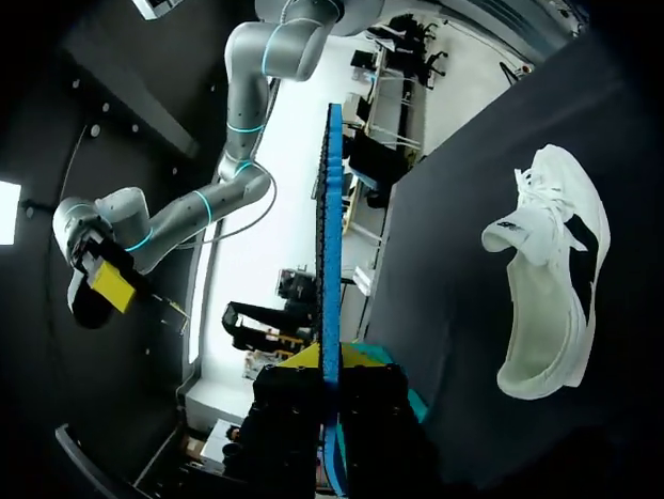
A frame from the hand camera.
(1) From this vantage point, how far off is the spot at pixel column 291, row 283 in meters?
Solution: 2.79 m
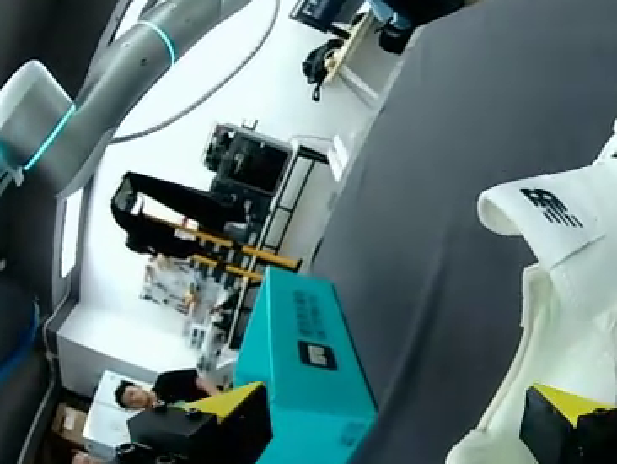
(2) From this vantage point, how far off is the spot at pixel column 307, row 70 in meters?
Solution: 2.80 m
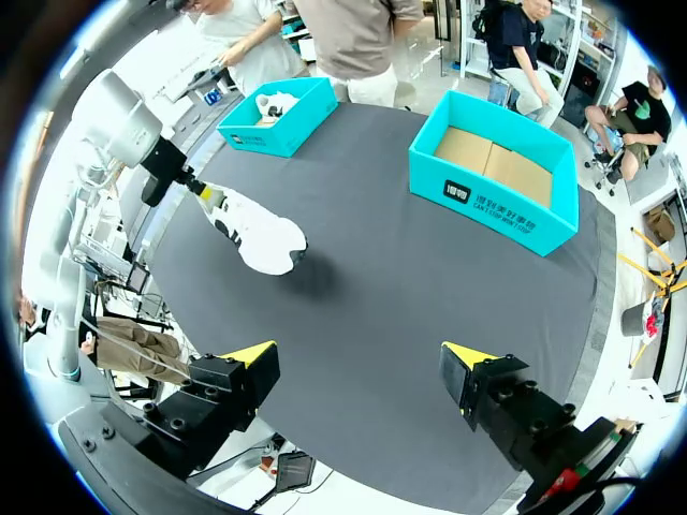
(3) From this vantage point, how far off is the spot at pixel column 317, row 394 in meters?
Solution: 0.41 m
